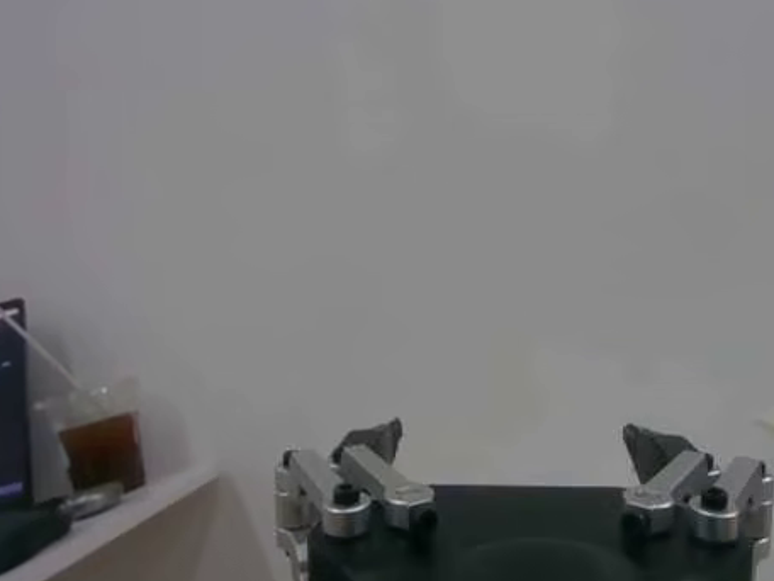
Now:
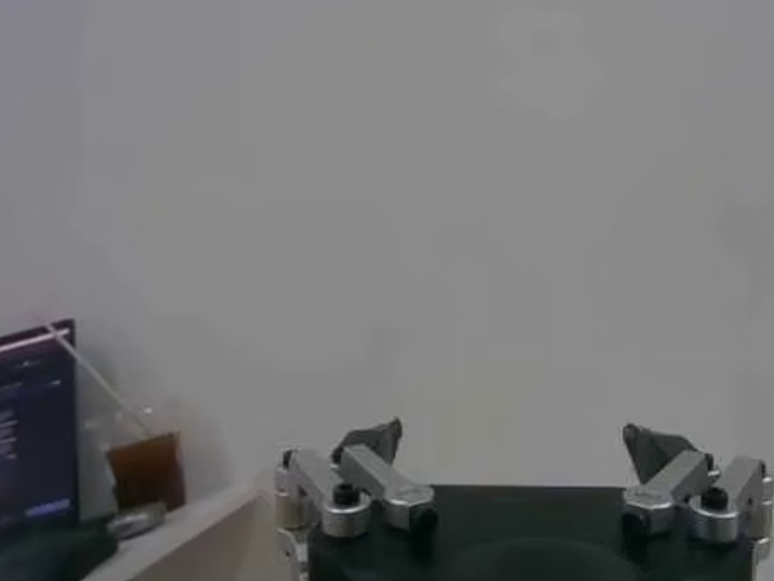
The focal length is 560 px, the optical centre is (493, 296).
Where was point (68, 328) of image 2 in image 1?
[17, 308]
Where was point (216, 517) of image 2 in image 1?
[175, 496]
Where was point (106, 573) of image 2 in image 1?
[56, 552]
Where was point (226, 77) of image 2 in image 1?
[178, 48]
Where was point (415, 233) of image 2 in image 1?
[375, 209]
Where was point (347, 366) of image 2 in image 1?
[308, 343]
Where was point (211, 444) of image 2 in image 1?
[170, 424]
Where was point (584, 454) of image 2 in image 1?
[546, 427]
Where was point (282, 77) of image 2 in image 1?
[237, 48]
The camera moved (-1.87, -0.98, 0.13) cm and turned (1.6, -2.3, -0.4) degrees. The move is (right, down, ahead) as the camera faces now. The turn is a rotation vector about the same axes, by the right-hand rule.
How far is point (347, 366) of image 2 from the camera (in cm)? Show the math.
In image 1: (308, 343)
Lens distortion: small
Without the rotation = (308, 343) rotated by (-1.6, 2.3, 0.4) degrees = (332, 357)
Disparity in x = 332 − 347 = -15 px
Pixels from centre = 332 − 493 = -161 px
Depth = (focal length × move right − pixels from centre × move ahead) / disparity = (560 × (-1.87) − (-161) × 0.13) / (-15) = (-1047.2 − (-20.93)) / (-15) = -1026.27 / (-15) = 68.4 cm
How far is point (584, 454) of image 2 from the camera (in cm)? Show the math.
In image 1: (546, 427)
Lens distortion: small
Without the rotation = (546, 427) rotated by (-1.6, 2.3, 0.4) degrees = (568, 445)
Disparity in x = 568 − 584 = -16 px
Pixels from centre = 568 − 493 = 75 px
Depth = (focal length × move right − pixels from centre × move ahead) / disparity = (560 × (-1.87) − 75 × 0.13) / (-16) = (-1047.2 − 9.75) / (-16) = -1056.95 / (-16) = 66.1 cm
